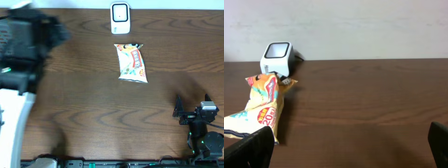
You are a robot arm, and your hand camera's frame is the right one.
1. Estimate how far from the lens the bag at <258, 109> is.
approx. 11 inches
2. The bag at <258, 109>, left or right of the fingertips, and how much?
7 inches left
